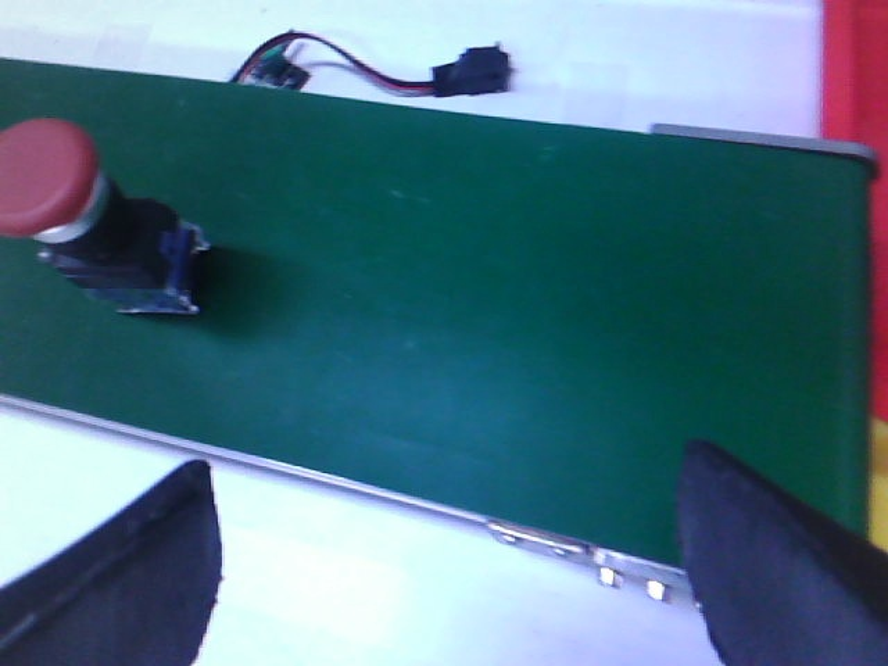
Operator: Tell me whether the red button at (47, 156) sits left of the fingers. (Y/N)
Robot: Y
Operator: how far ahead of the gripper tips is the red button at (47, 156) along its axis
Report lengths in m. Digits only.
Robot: 0.095
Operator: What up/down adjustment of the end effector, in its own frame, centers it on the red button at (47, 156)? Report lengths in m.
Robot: up by 0.046
